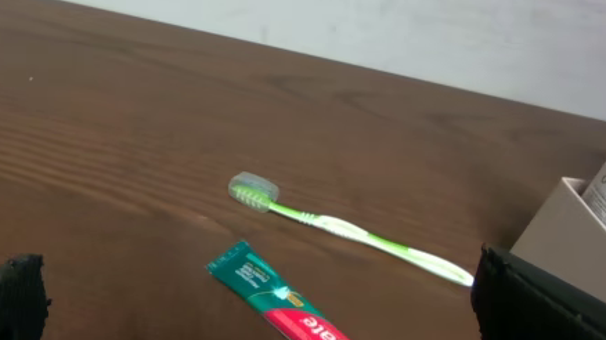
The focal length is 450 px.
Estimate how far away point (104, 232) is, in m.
0.307
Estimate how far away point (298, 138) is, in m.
0.445
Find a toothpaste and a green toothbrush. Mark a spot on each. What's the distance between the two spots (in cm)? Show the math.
Toothpaste: at (240, 267), depth ≈ 29.1 cm
Green toothbrush: at (252, 190), depth ≈ 35.4 cm
Difference across the image ≈ 4.1 cm
Depth difference = 35.4 - 29.1 = 6.3 cm
Distance = sqrt(difference across the image^2 + depth difference^2) = sqrt(4.1^2 + 6.3^2) = 7.5 cm
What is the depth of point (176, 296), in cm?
27.5
